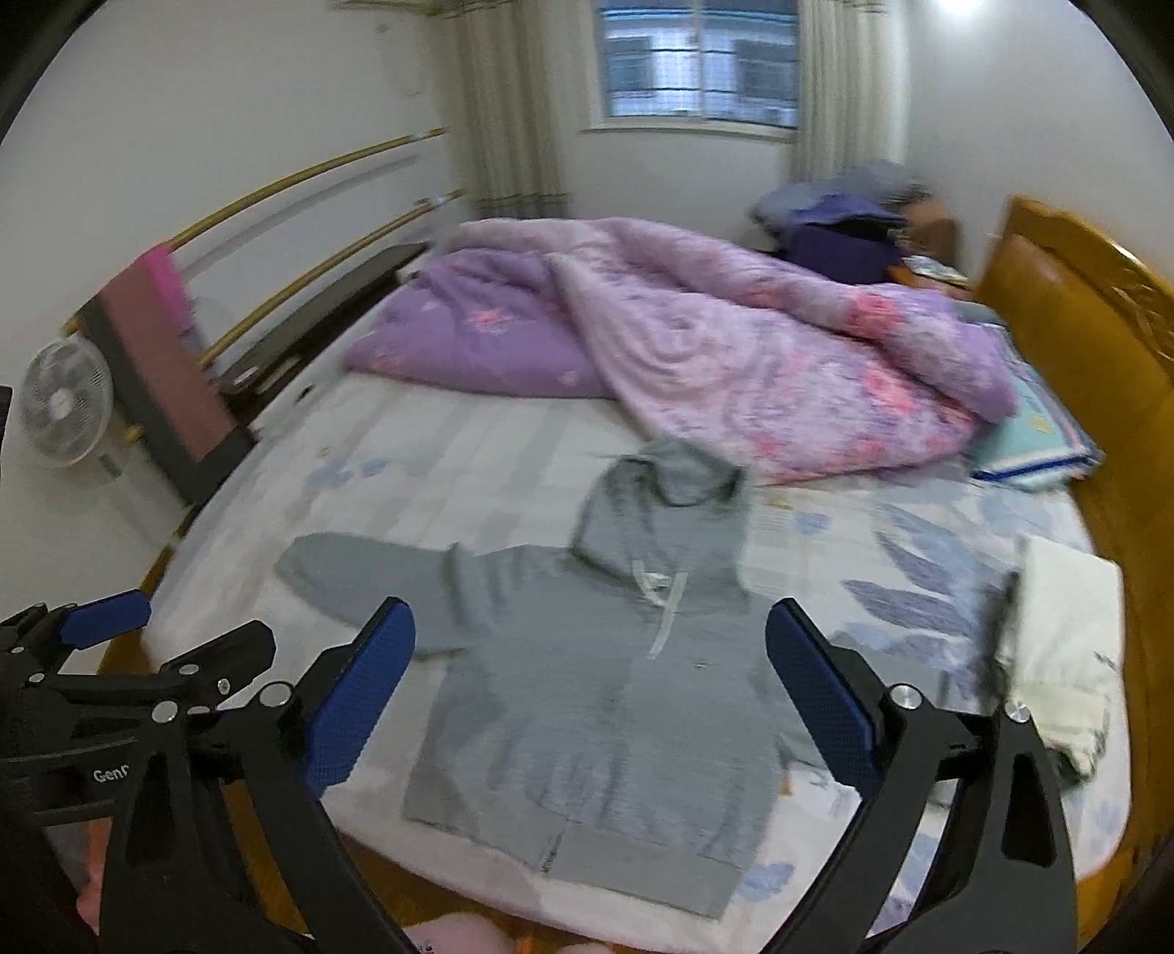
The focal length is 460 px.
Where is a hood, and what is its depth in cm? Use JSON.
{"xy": [666, 511], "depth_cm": 69.1}
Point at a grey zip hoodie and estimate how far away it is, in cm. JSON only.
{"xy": [613, 730], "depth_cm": 47.1}
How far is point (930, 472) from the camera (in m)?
0.698
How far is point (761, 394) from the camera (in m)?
0.741
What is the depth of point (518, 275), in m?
1.121
